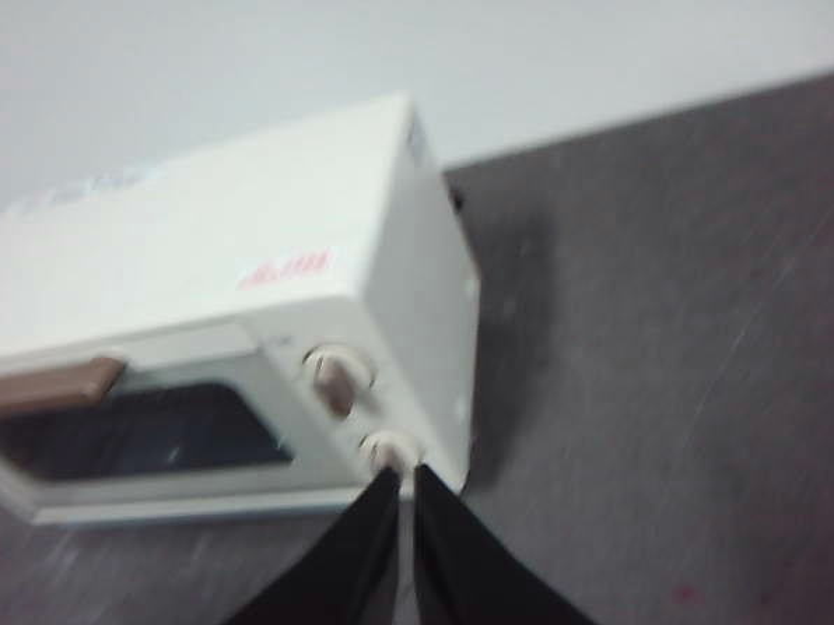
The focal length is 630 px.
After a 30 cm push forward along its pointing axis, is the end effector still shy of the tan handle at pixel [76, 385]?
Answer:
no
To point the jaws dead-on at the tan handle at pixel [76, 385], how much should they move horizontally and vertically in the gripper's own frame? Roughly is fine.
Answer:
left: 17 cm / down: 7 cm
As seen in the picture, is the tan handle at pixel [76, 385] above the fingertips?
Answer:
yes
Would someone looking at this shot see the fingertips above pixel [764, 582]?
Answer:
yes
